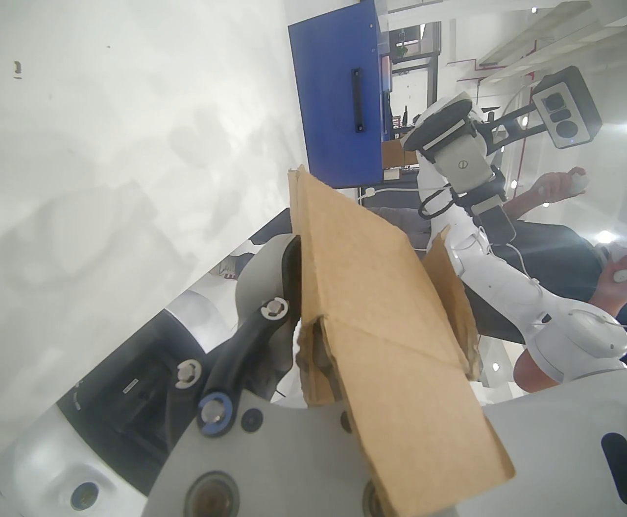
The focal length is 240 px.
Q1. What depth does the camera see the spot at 90,203 at?
1. 0.27 meters
2. 0.43 meters
3. 0.17 meters
A1. 3. 0.17 meters

Q2. distance from camera to the spot at 263,106?
1. 3.99 meters
2. 0.41 meters
3. 1.86 meters
4. 0.87 meters
A2. 2. 0.41 meters

Q3. As seen in the photo, which lies farther from the camera: the spot at 298,100 or the spot at 105,69?
1. the spot at 298,100
2. the spot at 105,69
A3. 1. the spot at 298,100

Q4. The spot at 145,31 from the spot at 90,203, distance?
1. 0.11 meters
2. 0.04 meters
3. 0.18 meters
4. 0.06 meters
A4. 3. 0.18 meters

Q5. How far back from the lens is the spot at 553,163?
1. 2.68 meters
2. 4.93 meters
A5. 2. 4.93 meters

Q6. What's the depth of the spot at 145,31 in this frame?
1. 0.12 meters
2. 0.07 meters
3. 0.20 meters
A6. 3. 0.20 meters

Q7. how far apart the spot at 105,69 and the spot at 298,100
1. 0.88 meters
2. 0.45 meters
A7. 2. 0.45 meters

Q8. What's the 3D distance the spot at 263,106 to the spot at 553,163?
1. 7.59 meters
2. 2.62 meters
3. 4.46 meters
A8. 1. 7.59 meters

